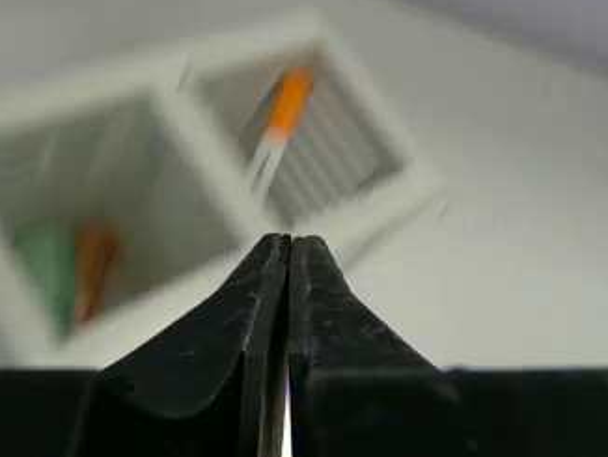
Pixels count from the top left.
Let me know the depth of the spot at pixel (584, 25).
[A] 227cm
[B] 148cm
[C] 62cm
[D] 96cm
[C]
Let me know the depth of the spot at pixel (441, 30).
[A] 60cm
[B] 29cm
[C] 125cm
[A]
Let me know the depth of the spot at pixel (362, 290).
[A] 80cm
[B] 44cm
[B]
